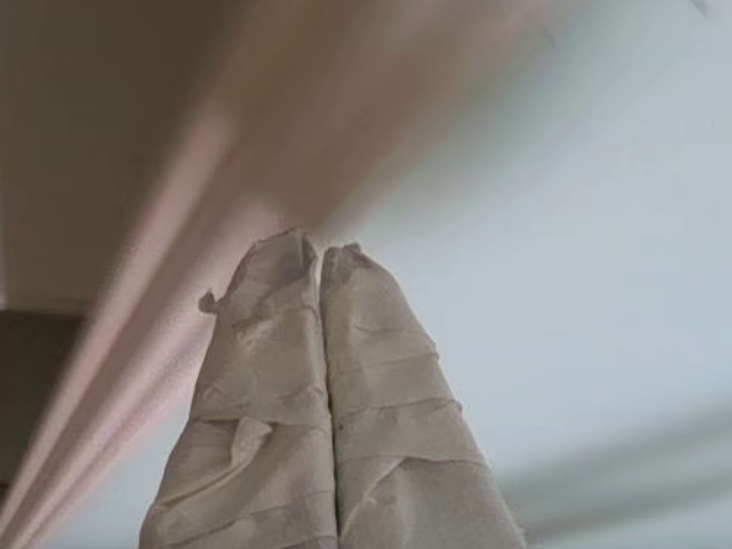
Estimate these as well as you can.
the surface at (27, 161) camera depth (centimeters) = 46.2
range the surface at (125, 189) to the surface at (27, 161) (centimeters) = 5.1
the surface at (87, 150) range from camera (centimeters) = 47.7
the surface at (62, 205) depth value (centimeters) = 45.9
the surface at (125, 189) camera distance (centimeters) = 47.3
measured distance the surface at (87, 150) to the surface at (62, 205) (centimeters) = 3.5
